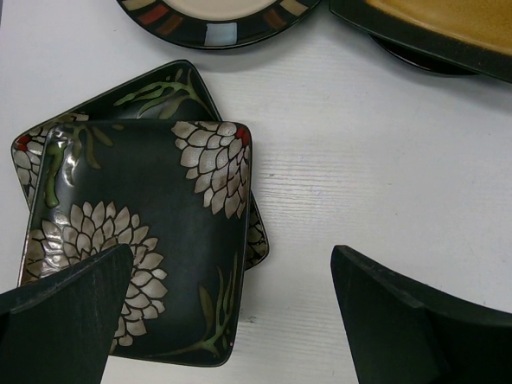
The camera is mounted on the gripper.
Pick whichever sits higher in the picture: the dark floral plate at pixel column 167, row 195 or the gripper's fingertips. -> the dark floral plate at pixel column 167, row 195
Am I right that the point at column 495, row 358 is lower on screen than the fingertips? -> yes
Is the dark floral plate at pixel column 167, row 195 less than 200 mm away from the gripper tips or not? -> yes
